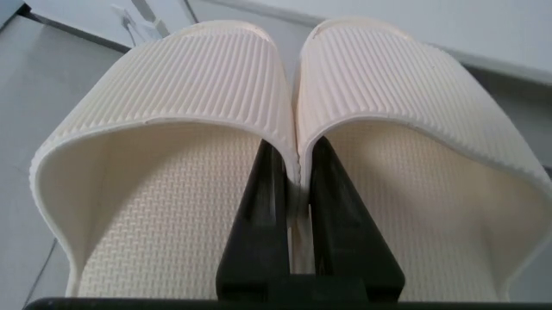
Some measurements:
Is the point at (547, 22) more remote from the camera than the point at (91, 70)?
No.
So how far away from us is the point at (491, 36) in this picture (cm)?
Around 19.9 cm.
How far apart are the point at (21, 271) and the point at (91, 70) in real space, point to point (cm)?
About 96.9 cm.
